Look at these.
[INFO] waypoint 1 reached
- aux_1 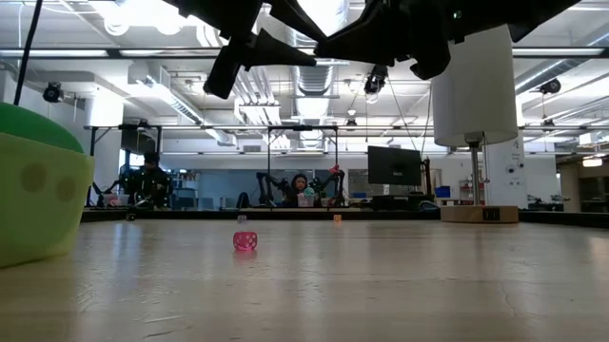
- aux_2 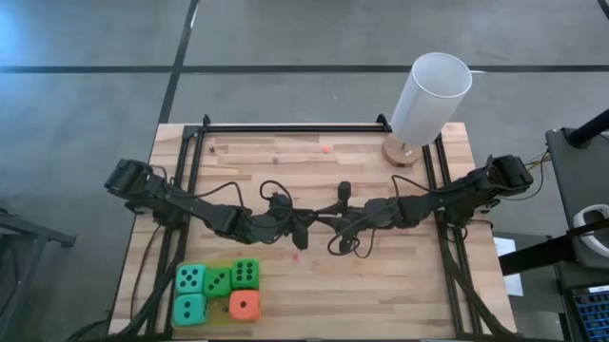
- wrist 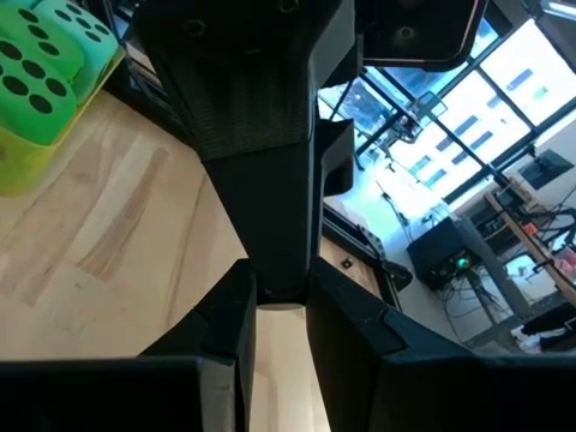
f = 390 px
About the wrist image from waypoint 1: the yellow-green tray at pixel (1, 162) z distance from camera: 26.2 centimetres
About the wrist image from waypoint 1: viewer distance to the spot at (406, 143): 483.9 centimetres
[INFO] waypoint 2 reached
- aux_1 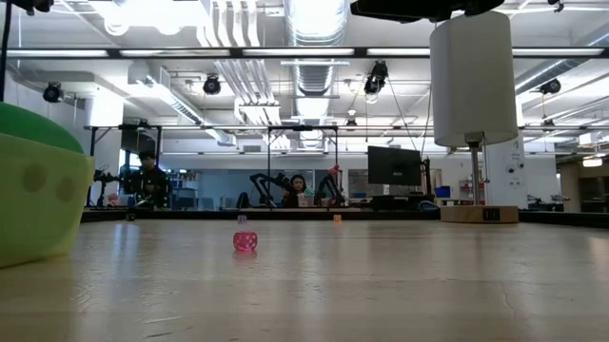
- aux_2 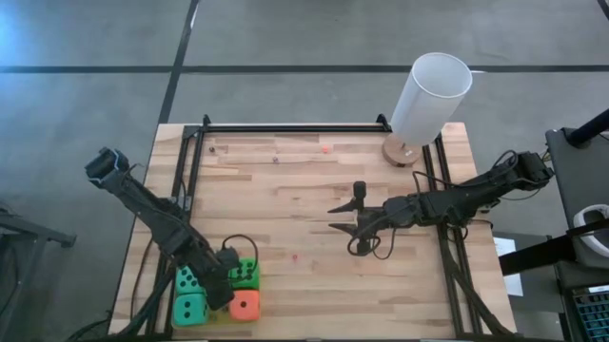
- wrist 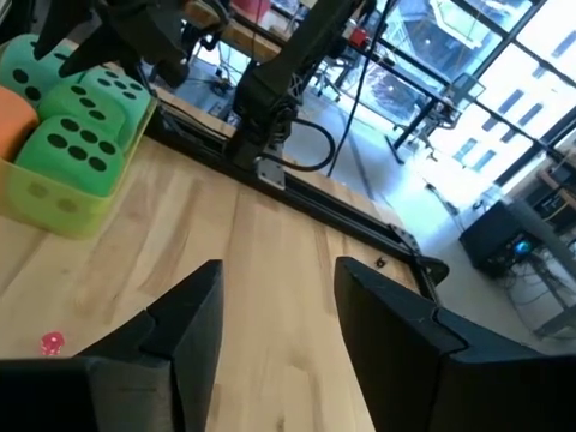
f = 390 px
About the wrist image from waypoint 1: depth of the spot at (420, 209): 436.1 centimetres
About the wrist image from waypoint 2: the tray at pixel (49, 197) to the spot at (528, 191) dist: 413.2 centimetres
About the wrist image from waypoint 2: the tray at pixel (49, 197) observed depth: 32.4 centimetres
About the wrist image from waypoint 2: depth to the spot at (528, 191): 371.1 centimetres
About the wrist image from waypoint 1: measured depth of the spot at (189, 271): 37.9 centimetres
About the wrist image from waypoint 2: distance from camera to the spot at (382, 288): 8.6 centimetres
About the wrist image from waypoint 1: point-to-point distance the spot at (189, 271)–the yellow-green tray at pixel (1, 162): 18.6 centimetres
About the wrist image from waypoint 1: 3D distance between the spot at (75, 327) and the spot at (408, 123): 491.6 centimetres
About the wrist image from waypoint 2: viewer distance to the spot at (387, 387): 7.9 centimetres
